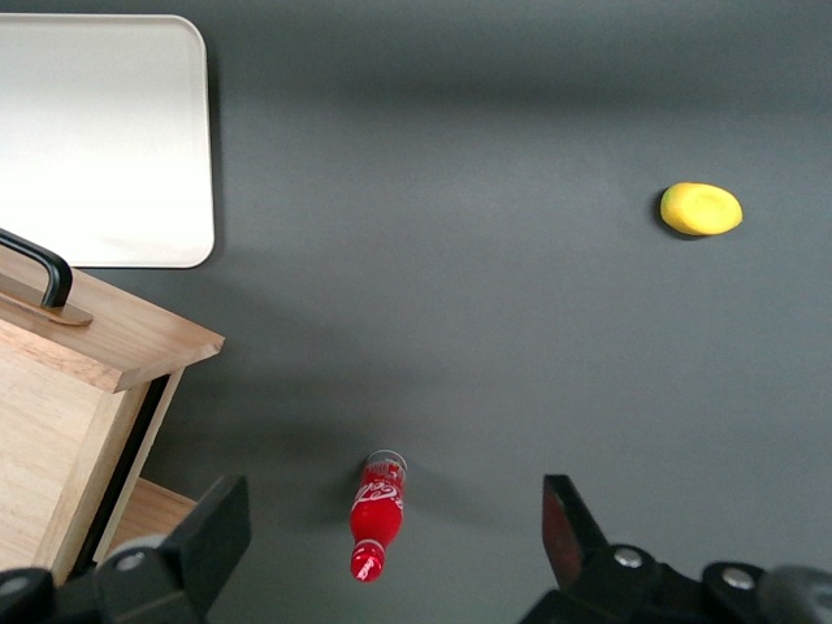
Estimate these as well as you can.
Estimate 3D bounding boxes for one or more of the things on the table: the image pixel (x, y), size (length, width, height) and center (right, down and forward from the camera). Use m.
red soda bottle: [376, 515], [0.046, 0.039, 0.191], [-0.037, 0.193, 0.515] m
yellow lemon: [690, 208], [0.077, 0.051, 0.042], [0.305, -0.113, 0.541] m

